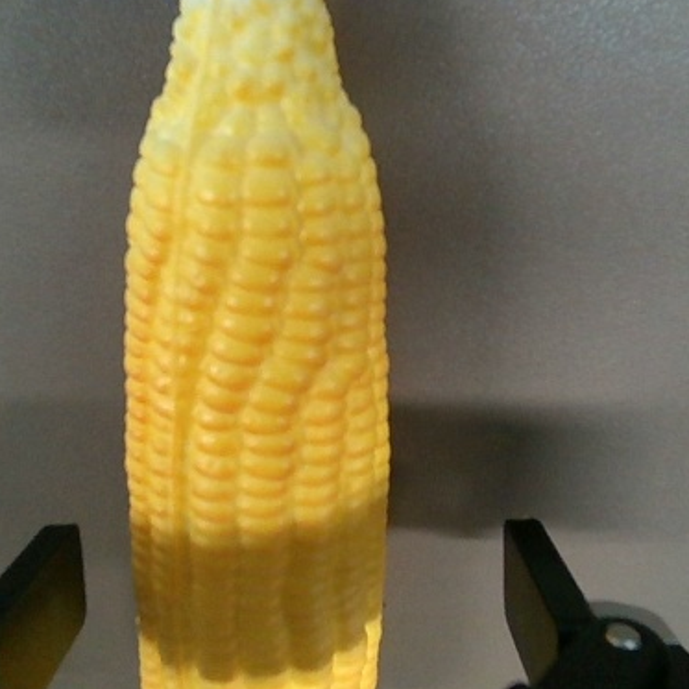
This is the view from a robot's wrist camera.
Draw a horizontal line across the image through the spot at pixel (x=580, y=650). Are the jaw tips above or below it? above
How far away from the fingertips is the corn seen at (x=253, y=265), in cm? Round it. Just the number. 9
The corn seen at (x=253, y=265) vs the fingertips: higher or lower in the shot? higher
